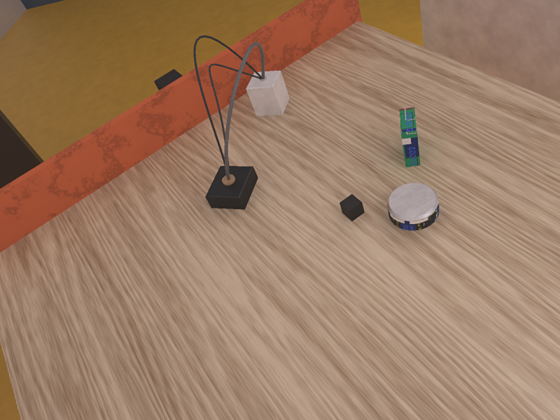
the box @ <409, 137> to the can @ <413, 206> straight line (centimeters): 13
sensor-to-block @ <352, 207> distance (centimeters): 89
the box @ <409, 137> z distance from camera (centimeters): 90
viewer distance to pixel <340, 202> (centimeters): 91
the can @ <413, 206> z-depth (centimeters): 85
pixel <239, 75> vs pixel <206, 146> farther: pixel <206, 146>
